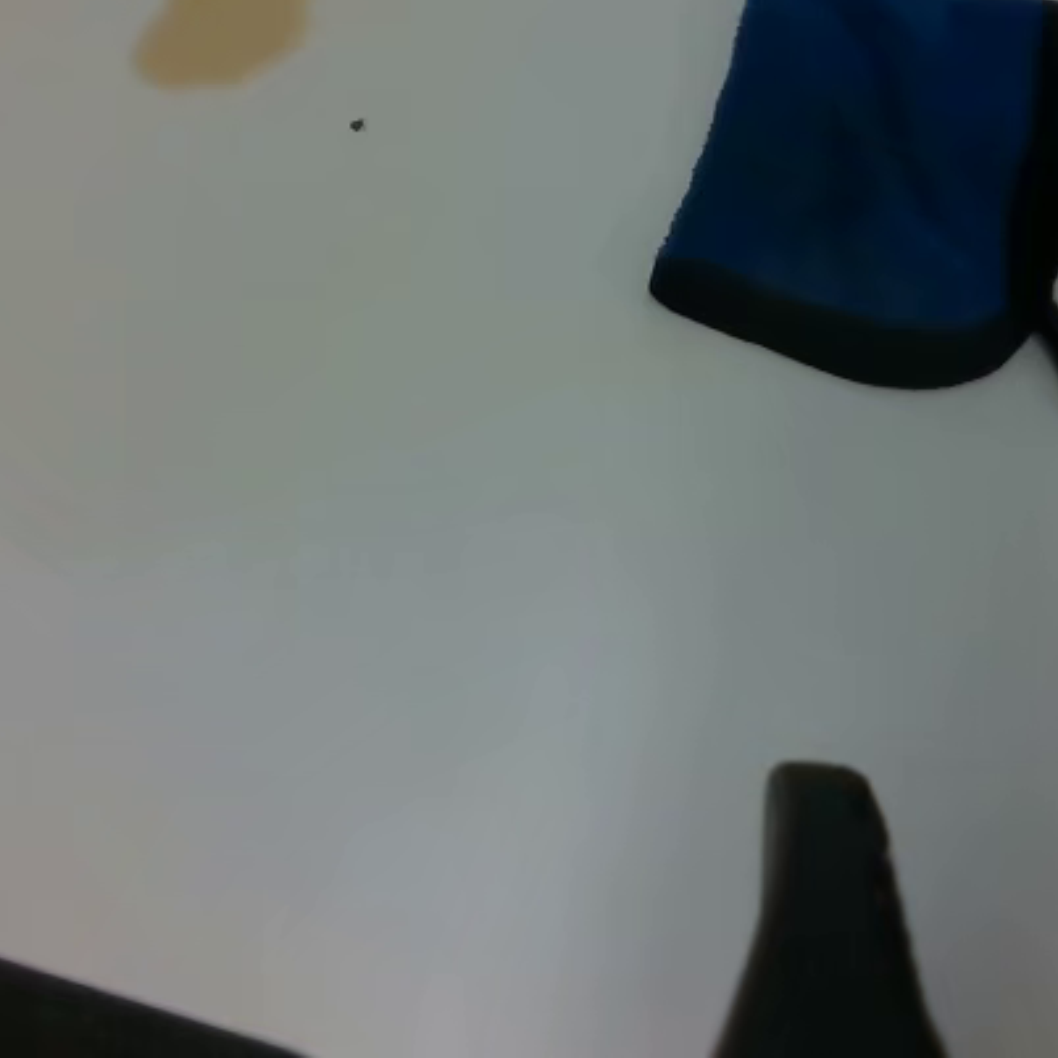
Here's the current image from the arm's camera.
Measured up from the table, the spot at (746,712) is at 0.0 cm.
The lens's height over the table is 42.1 cm.
